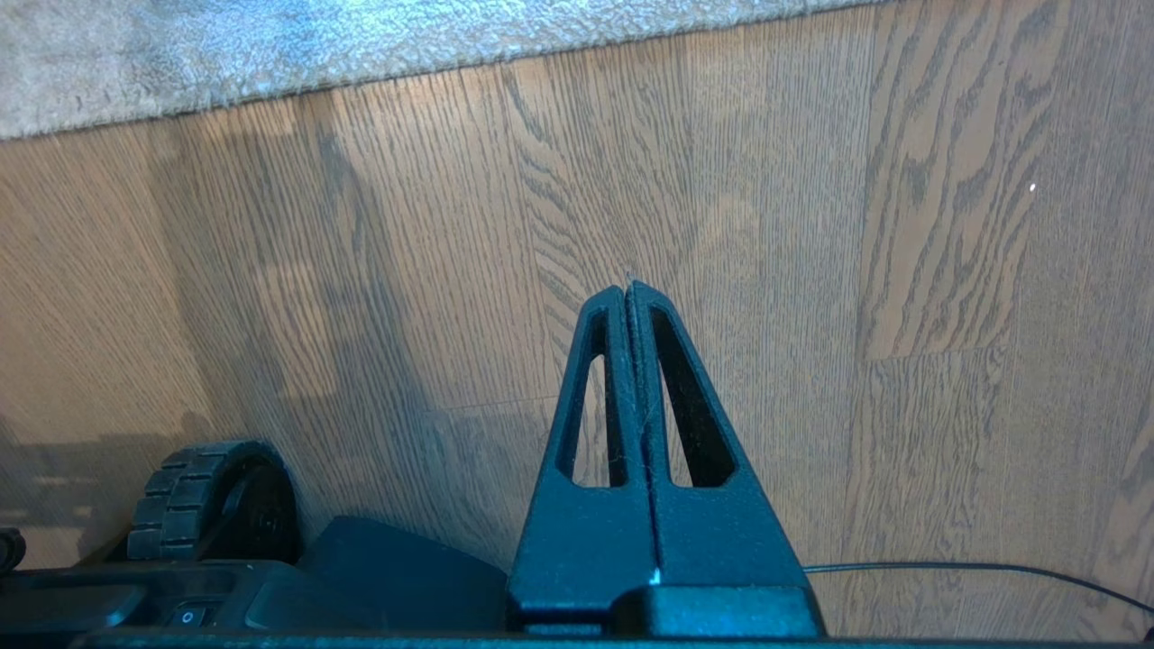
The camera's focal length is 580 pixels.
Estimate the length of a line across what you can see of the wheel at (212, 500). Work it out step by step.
Real size ≈ 13.2 cm
Edge pixels: (139, 500), (295, 501)
Size in pixels = √((295 − 139)² + (501 − 500)²) = 156 px
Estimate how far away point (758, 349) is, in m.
0.479
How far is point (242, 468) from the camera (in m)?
0.479
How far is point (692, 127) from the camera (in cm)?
41.0
